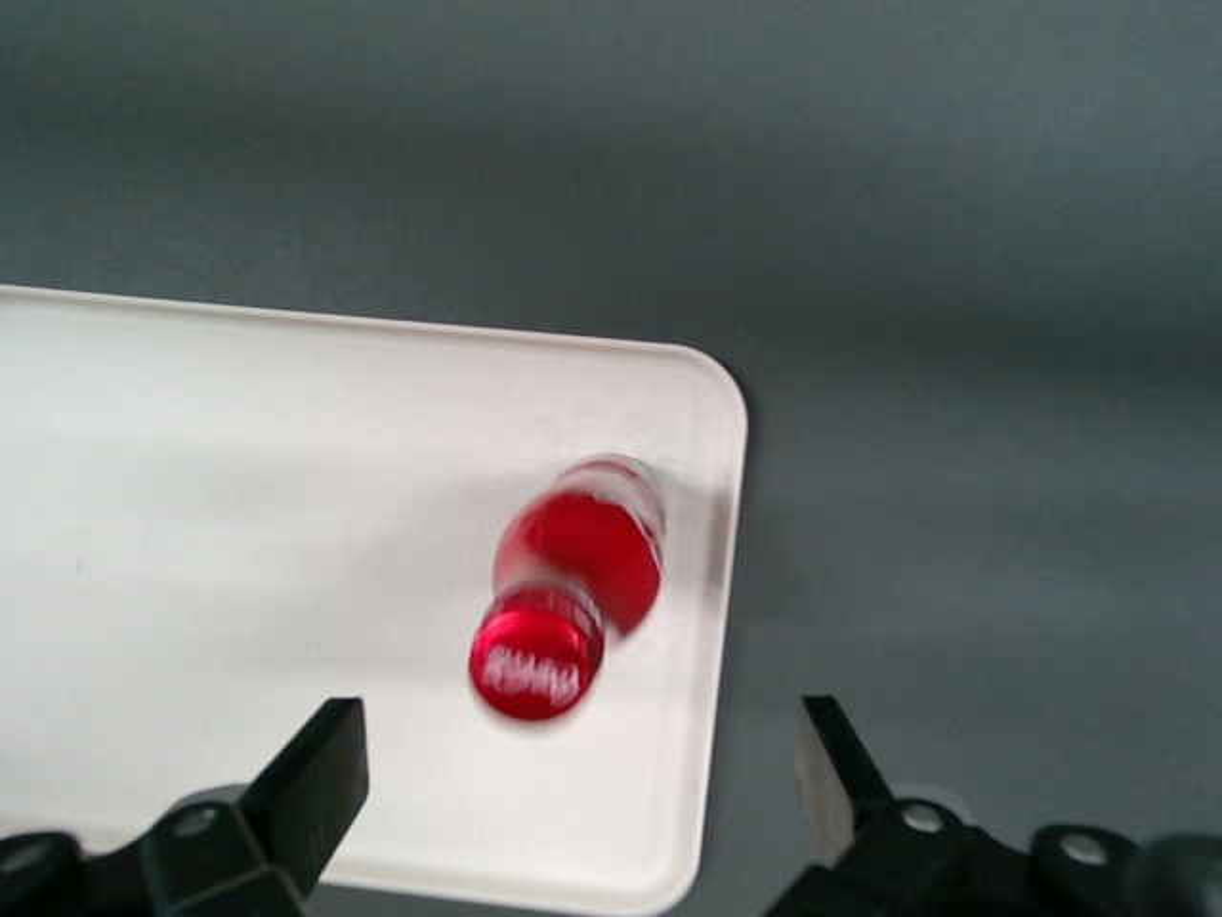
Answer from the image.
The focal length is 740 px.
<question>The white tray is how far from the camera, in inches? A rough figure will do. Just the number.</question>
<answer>14</answer>
